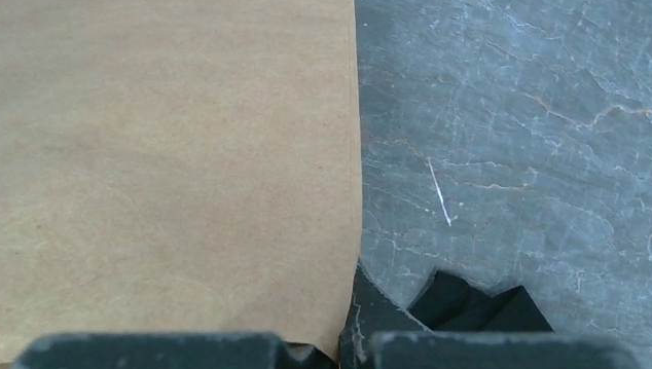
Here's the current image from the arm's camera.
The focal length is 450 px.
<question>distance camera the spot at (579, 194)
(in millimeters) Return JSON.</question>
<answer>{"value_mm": 436}</answer>
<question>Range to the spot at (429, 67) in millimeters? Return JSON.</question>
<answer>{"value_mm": 428}</answer>
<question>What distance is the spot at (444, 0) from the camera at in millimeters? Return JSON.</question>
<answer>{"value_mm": 432}</answer>
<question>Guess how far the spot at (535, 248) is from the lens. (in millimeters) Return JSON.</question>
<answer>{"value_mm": 430}</answer>
